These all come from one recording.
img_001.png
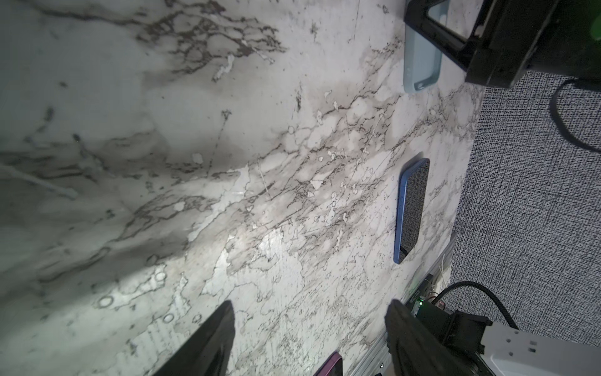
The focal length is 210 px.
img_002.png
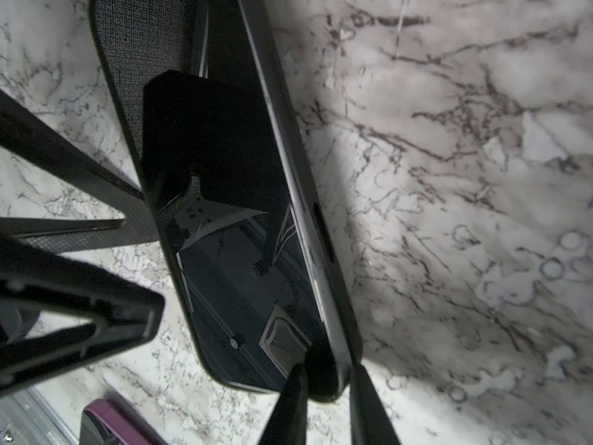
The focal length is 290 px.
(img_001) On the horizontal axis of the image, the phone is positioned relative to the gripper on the right.
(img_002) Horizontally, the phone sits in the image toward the left.
